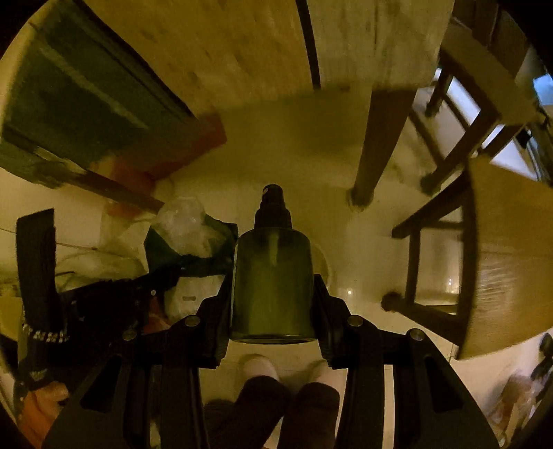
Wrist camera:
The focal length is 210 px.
Is the green spray bottle at x=272, y=276 less than 0.2 meters from the camera? (yes/no) yes
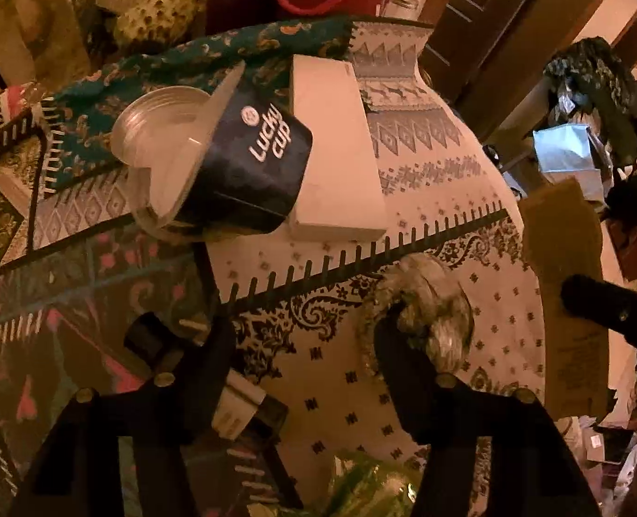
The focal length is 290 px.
Is the white box at x=336, y=152 less than 0.2 meters from the camera? (yes/no) yes
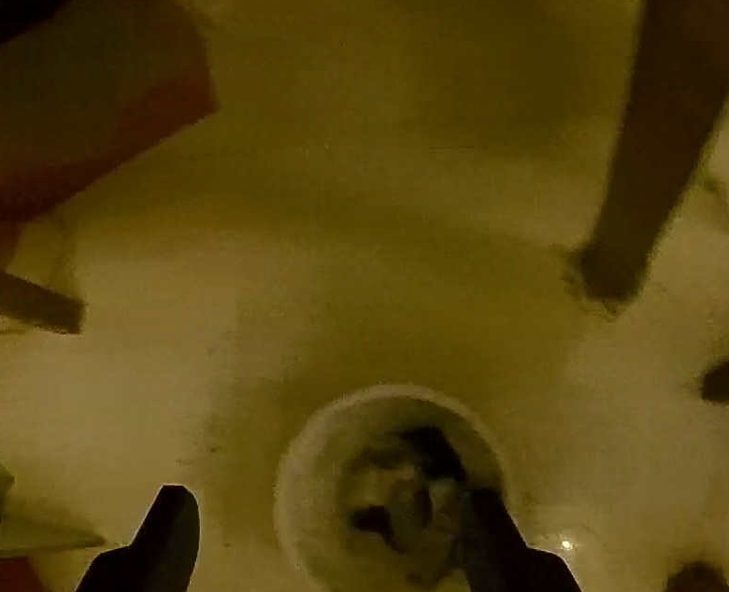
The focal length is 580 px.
Is the round white bin at x=301, y=489 less than 0.2 meters from the camera? (yes/no) no
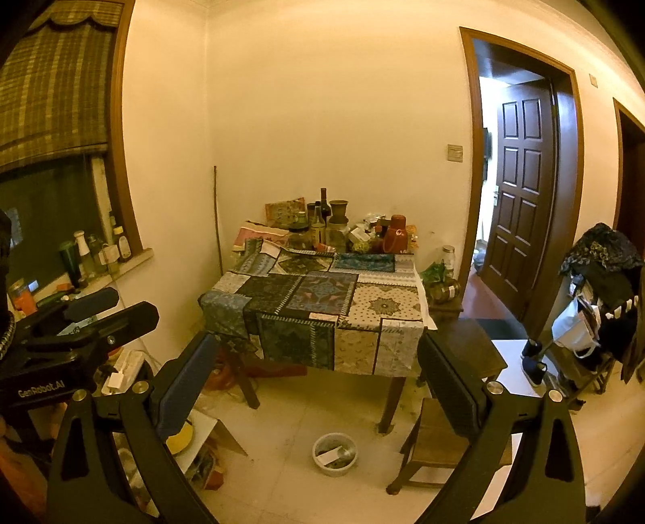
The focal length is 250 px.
Is the red thermos jug at x=395, y=233 less than 0.4 meters from the camera? (yes/no) no
